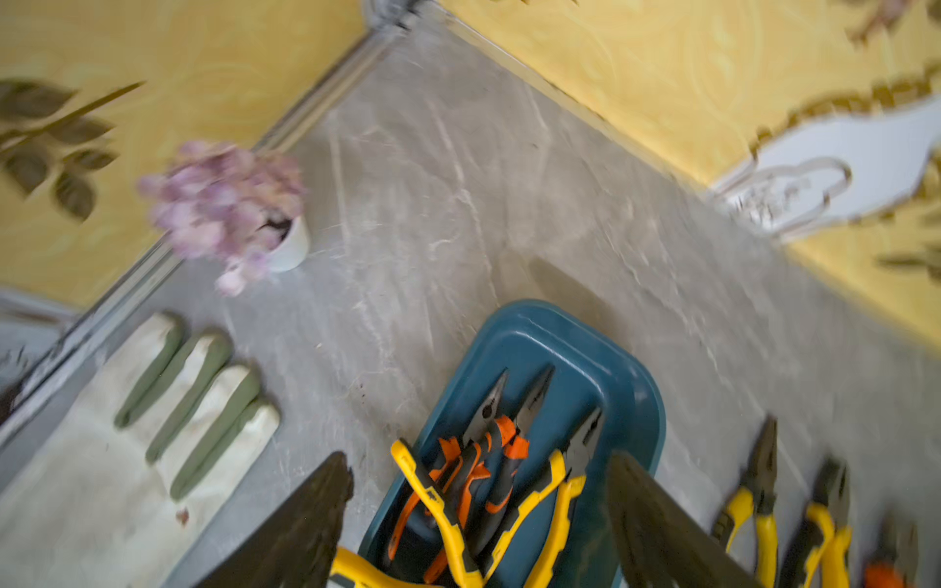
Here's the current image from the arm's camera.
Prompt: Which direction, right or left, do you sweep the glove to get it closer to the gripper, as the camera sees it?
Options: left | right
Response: right

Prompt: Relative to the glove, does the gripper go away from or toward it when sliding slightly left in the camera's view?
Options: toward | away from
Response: toward

